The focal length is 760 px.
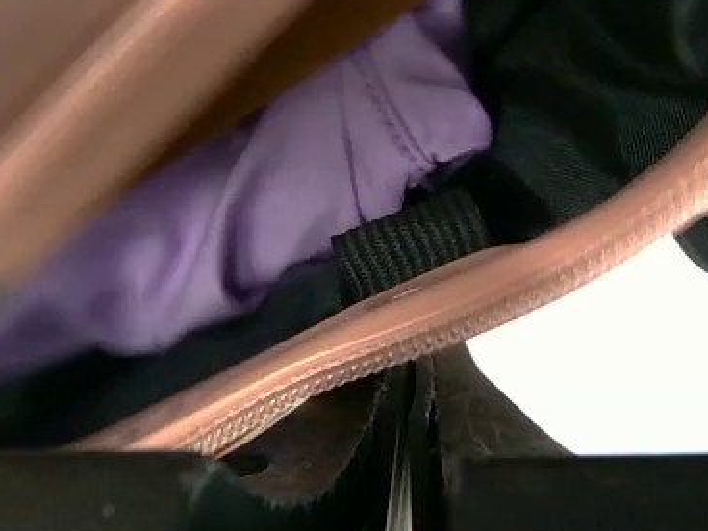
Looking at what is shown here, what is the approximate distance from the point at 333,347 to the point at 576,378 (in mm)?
131

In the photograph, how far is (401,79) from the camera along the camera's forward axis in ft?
0.435

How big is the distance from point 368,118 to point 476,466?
102 millimetres

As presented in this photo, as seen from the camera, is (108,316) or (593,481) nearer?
(593,481)

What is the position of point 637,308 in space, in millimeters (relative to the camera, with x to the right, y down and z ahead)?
(78, 12, 206)

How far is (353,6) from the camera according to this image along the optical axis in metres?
0.123

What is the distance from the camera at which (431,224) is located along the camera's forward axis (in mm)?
117

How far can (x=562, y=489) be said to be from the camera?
3.4 cm

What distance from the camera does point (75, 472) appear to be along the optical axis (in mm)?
38

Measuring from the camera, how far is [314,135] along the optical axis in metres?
0.134

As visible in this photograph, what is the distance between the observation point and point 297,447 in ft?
0.276

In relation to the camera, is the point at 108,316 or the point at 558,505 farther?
the point at 108,316

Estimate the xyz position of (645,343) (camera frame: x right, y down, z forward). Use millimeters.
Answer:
(81, 22, 208)

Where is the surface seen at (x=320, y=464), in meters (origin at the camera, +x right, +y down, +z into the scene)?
(-0.003, 0.020, 0.079)

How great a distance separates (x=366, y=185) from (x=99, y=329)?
5.2 centimetres

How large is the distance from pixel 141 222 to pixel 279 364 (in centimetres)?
4.5

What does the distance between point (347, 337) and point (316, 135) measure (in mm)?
45

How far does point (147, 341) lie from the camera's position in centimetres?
13.8

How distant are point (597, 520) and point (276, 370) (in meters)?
0.076

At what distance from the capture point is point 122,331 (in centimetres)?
13.8
